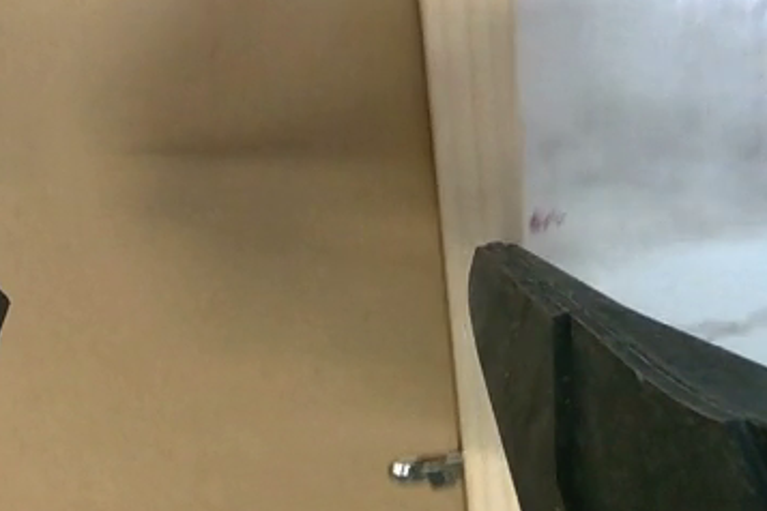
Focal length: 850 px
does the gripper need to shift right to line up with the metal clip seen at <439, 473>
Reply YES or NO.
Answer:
YES.
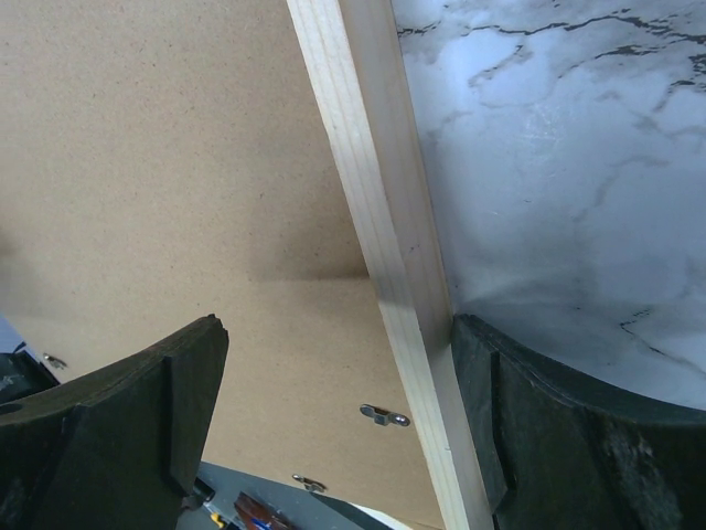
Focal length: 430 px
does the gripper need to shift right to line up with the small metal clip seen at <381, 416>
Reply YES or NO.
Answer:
YES.
